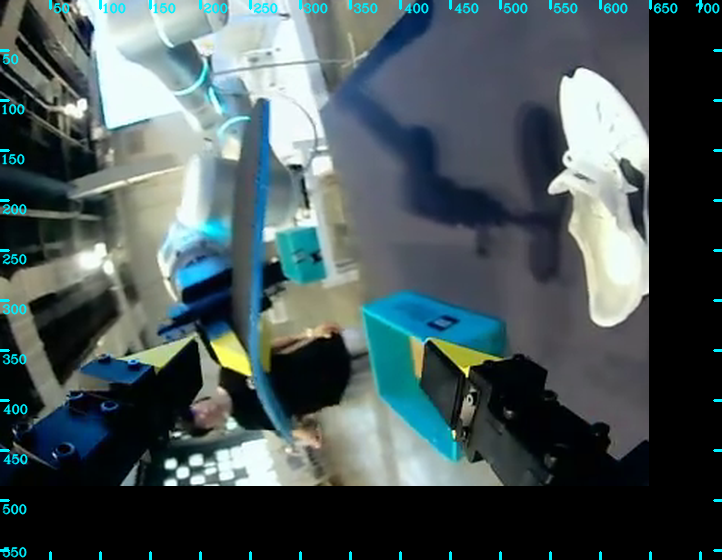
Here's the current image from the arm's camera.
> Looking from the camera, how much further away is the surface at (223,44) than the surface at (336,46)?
0.69 meters
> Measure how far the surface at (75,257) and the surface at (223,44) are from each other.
5.75 meters
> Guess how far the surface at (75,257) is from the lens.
5.36 meters
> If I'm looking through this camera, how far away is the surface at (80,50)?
4.28 meters
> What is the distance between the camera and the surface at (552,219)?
0.37 meters
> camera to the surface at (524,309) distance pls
0.45 meters
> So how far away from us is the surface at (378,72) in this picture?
0.67 meters
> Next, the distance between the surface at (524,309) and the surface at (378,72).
0.62 meters
